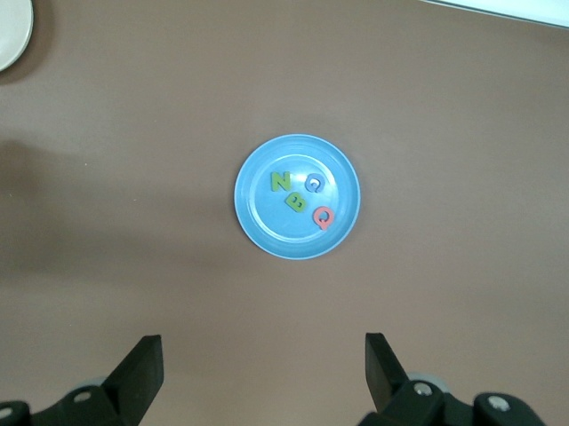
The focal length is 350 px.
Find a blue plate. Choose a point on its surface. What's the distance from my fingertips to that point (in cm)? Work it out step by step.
Where the fingertips would meet: at (263, 339), depth ≈ 16.4 cm
Blue plate: at (297, 185), depth ≈ 55.9 cm
Forward = object depth - fingertip depth = 55.9 - 16.4 = 39.5 cm
Right of the fingertips ≈ 2.8 cm
Down from the fingertips ≈ -10.6 cm
Distance = √(forward² + right² + down²) = √(39.5² + 2.8² + (-10.6)²) = 41.0 cm
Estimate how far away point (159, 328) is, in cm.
57.6
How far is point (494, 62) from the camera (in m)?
0.557
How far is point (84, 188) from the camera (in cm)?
55.3
